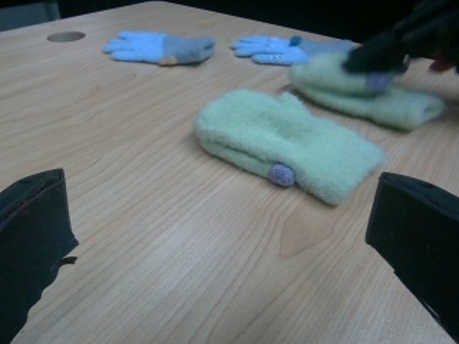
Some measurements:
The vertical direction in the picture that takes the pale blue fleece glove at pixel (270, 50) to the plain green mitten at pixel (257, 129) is down.
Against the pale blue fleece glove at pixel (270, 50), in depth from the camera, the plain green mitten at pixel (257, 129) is closer.
